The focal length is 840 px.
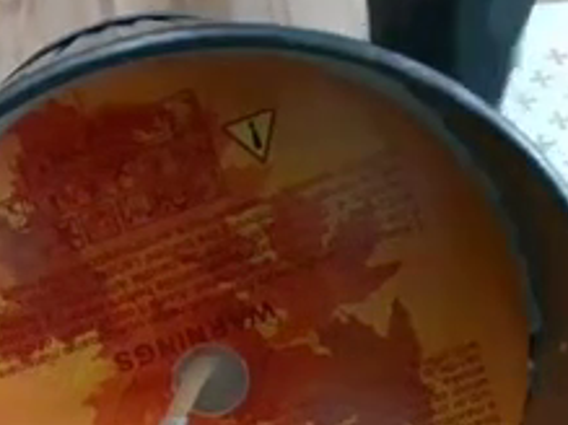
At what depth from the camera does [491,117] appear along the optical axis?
7.8cm

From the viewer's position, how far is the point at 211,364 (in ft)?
0.288

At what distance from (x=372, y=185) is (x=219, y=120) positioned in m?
0.017

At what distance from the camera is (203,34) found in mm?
72

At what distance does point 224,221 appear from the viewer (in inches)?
3.33

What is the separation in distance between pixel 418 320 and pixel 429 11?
6.6 cm

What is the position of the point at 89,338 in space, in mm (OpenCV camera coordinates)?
(-20, 13, 85)

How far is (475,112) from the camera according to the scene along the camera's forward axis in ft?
0.255

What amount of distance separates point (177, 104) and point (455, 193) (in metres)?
0.029

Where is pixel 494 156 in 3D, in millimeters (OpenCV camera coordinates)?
(19, -5, 83)

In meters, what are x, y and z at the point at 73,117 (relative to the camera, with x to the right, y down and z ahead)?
(-0.020, -0.009, 0.079)

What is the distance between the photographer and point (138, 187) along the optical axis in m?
0.082

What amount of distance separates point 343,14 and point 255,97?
1.433 ft

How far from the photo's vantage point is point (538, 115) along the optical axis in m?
0.272

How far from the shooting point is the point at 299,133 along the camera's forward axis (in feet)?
0.273

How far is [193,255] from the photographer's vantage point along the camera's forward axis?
0.278ft

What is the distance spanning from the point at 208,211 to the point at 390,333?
23mm
